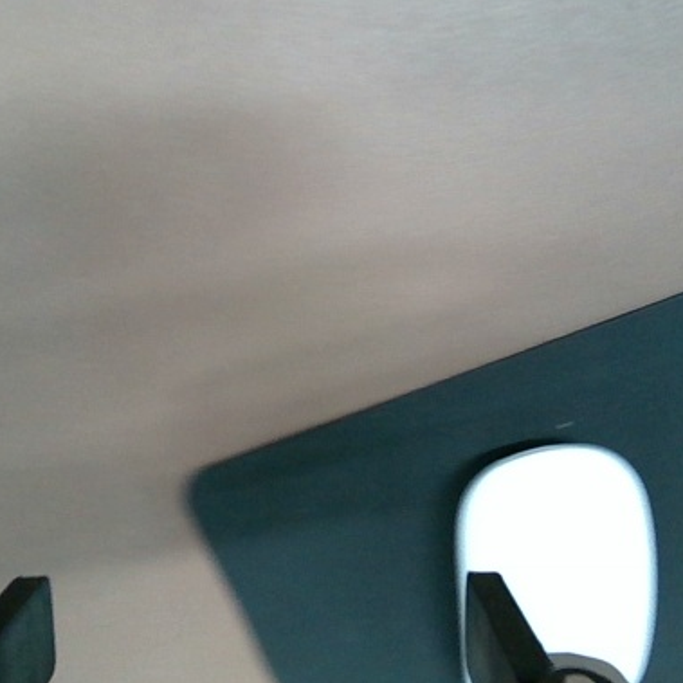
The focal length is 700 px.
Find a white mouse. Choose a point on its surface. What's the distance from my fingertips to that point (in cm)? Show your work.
Where the fingertips would meet: at (262, 587), depth: about 16.4 cm
White mouse: at (555, 518), depth: about 21.7 cm
Forward = object depth - fingertip depth = 21.7 - 16.4 = 5.3 cm
Right of the fingertips: about 8.8 cm
Down from the fingertips: about -0.1 cm
Distance = sqrt(forward^2 + right^2 + down^2) = sqrt(5.3^2 + 8.8^2 + (-0.1)^2) = 10.3 cm
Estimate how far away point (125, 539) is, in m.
0.216
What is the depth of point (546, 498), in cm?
21.7
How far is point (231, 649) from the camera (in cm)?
23.5
